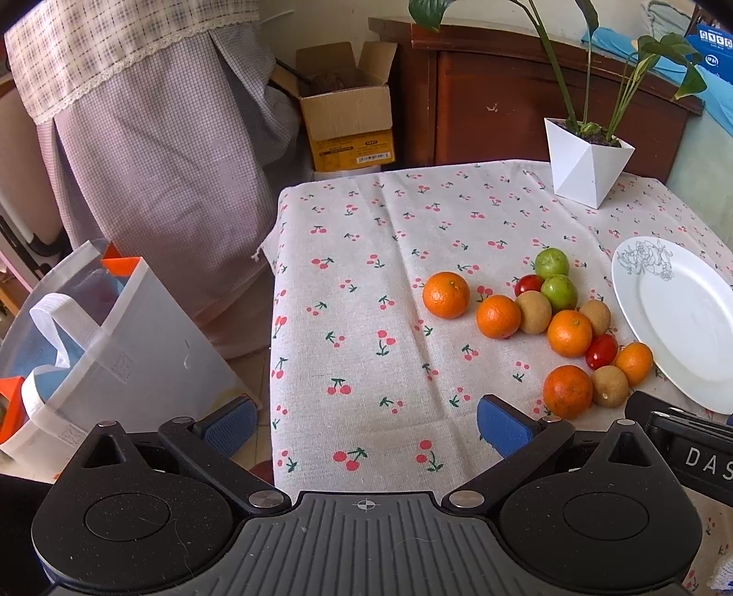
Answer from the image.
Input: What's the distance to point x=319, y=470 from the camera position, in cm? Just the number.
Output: 17.0
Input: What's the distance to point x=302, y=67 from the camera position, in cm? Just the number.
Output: 57.3
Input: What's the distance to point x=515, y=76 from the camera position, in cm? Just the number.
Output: 28.7
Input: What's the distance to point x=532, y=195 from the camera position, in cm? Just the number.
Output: 34.4
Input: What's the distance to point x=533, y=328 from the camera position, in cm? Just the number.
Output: 21.1
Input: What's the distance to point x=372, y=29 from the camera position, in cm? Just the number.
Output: 47.8
